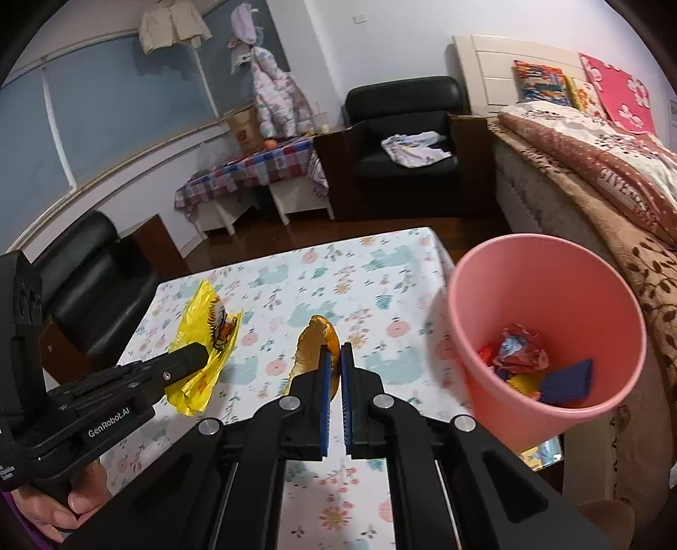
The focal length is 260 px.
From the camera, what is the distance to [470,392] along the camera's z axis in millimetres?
175

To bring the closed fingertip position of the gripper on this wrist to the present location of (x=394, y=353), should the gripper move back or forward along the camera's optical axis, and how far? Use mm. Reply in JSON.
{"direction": "forward", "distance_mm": 103}

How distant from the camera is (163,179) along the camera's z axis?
161.2 cm

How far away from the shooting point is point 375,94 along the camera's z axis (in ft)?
4.520

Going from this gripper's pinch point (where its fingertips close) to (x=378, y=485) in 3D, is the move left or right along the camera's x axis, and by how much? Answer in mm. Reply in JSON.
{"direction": "right", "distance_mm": 29}

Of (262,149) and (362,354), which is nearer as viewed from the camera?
(362,354)

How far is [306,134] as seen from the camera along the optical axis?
1584 millimetres

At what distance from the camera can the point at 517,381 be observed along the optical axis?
283 mm

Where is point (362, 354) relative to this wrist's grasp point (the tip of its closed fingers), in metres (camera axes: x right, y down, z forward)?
(0.024, 0.027, 0.112)

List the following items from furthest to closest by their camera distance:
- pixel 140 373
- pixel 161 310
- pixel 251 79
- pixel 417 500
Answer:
pixel 251 79, pixel 161 310, pixel 140 373, pixel 417 500

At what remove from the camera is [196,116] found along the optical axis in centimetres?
176.1

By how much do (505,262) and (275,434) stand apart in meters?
0.302

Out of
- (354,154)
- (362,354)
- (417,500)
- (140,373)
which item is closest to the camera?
(417,500)

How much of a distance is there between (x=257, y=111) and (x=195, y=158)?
858 millimetres

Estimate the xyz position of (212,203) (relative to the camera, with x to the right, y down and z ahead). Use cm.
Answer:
(-95.2, -64.3, 177.3)

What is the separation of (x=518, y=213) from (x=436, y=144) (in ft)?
2.156

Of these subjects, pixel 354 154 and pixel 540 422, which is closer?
pixel 540 422

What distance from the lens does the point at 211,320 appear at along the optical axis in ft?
0.576

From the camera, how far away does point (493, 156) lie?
96.5 centimetres

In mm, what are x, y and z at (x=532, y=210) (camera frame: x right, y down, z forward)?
(638, -251, 647)

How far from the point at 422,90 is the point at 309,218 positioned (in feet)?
3.874

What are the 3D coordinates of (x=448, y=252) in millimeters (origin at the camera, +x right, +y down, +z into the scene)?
(493, -153, 1071)

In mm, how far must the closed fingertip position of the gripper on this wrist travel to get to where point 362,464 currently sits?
102

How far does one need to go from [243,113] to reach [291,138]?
0.420m

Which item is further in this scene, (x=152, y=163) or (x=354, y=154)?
(x=152, y=163)

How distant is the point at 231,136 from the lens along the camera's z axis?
2203mm

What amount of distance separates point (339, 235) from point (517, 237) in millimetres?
1227
